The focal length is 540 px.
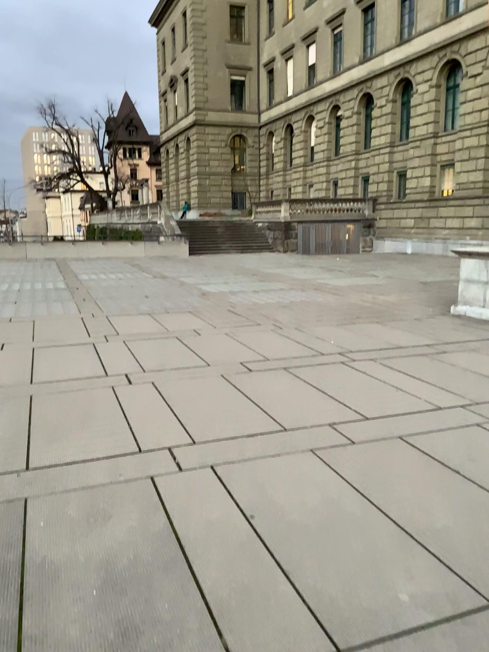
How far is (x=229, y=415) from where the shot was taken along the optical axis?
459 cm

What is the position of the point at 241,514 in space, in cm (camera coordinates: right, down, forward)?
(-1, 108, 299)

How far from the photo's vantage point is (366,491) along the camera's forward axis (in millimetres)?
3248

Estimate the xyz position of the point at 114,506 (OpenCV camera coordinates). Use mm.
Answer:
(-731, 1066, 3066)

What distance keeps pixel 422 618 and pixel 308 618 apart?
465 mm

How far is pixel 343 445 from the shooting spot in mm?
3947

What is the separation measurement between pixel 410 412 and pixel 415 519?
1.82 metres

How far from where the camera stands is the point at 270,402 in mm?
4945

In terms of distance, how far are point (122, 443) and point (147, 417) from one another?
22.0 inches

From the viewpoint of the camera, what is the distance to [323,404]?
16.1ft

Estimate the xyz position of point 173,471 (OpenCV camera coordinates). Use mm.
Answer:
(-460, 997, 3537)

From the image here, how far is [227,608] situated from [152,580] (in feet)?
1.22

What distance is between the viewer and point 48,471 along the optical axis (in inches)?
138

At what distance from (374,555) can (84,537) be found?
57.3 inches

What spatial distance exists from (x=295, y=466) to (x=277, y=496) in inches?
17.3

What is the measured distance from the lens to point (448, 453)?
150 inches

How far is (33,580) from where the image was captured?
244 centimetres

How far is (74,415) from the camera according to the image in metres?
4.53
